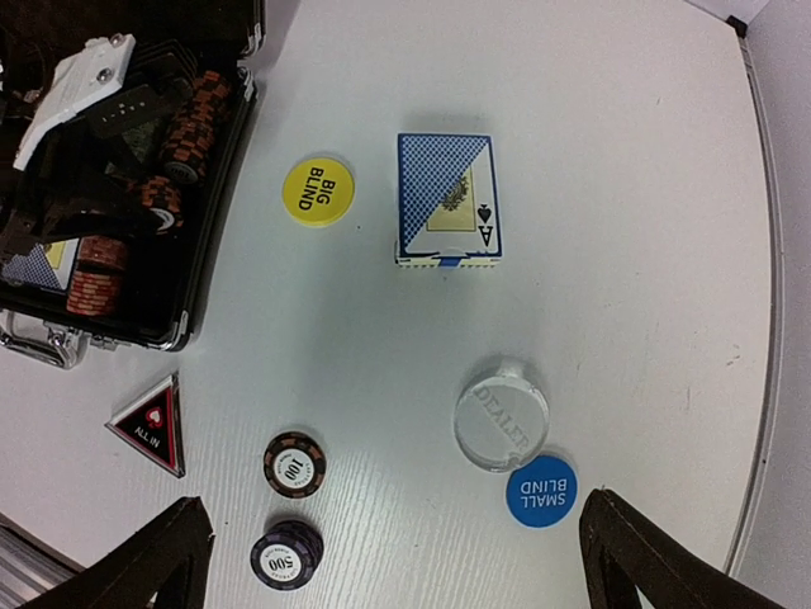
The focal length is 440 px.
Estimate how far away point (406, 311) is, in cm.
28.3
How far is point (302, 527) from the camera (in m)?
0.250
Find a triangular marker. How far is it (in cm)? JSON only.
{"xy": [150, 425], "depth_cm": 25.8}
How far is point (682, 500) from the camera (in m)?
0.263
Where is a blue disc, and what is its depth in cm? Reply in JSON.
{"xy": [541, 492], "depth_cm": 25.9}
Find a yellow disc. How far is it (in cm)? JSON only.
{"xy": [318, 190], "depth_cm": 29.0}
